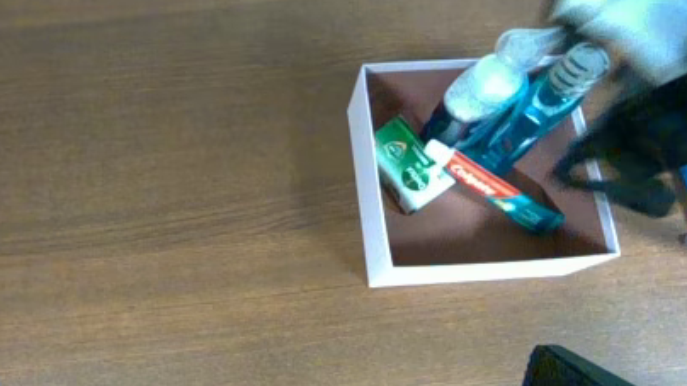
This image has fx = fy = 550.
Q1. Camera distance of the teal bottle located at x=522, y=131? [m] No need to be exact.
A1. ~0.50 meters

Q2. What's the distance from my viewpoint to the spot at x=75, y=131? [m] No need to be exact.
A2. ~0.55 meters

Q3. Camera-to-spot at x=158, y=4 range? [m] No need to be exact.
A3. ~0.61 meters

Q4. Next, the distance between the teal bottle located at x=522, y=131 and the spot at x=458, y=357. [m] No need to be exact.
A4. ~0.21 meters

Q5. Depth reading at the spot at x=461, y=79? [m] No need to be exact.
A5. ~0.50 meters

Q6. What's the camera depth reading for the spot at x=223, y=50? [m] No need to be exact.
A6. ~0.60 meters

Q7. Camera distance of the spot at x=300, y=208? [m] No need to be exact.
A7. ~0.56 meters

